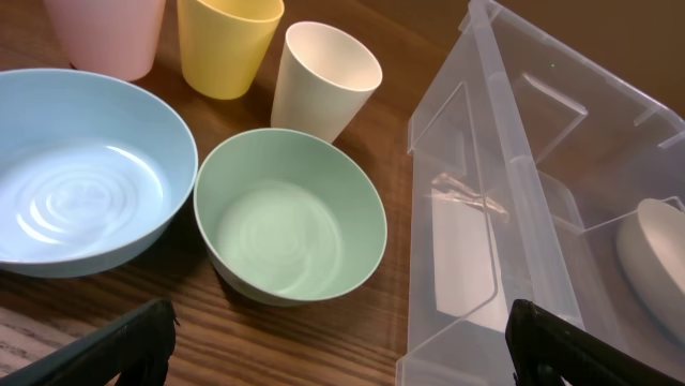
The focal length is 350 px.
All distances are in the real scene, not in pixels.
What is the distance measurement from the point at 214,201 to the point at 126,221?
1.95 inches

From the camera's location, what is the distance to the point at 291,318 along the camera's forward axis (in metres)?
0.212

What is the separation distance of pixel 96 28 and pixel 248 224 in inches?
6.23

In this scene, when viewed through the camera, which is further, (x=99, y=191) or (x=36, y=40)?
(x=36, y=40)

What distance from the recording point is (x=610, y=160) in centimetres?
40.7

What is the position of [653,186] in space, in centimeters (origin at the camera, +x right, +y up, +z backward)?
(32.6, 0.9, -36.4)

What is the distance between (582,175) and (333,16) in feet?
1.253

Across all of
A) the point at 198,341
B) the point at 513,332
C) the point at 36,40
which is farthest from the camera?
the point at 36,40

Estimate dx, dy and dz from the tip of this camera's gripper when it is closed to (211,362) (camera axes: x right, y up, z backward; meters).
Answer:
(-0.070, -0.055, -0.087)

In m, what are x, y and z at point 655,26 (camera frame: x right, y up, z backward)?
(0.469, 0.253, -0.520)

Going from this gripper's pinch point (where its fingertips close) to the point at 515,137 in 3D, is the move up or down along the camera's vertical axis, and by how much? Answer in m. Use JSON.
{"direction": "up", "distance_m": 0.065}

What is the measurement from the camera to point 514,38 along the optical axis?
33.4 cm

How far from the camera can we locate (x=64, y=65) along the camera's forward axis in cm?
24.9

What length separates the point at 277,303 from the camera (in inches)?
7.73

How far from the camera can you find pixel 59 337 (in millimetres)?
163

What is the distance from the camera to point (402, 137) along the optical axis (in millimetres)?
369

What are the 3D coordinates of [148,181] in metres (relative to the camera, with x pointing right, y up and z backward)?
(-0.125, 0.008, -0.219)

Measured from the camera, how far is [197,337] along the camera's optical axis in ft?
0.611

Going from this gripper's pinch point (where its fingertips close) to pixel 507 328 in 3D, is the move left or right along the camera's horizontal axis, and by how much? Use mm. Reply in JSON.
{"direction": "right", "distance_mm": 46}

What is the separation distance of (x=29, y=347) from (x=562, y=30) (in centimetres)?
70.2

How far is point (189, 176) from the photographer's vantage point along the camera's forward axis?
7.62 inches

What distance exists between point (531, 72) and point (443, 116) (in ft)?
0.442

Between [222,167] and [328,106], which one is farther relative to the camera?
[328,106]

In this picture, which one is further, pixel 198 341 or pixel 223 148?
pixel 223 148

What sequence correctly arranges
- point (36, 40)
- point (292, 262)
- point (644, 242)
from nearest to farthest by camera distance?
1. point (292, 262)
2. point (36, 40)
3. point (644, 242)

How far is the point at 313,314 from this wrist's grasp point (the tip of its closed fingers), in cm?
13.2

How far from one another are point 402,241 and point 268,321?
0.127 metres
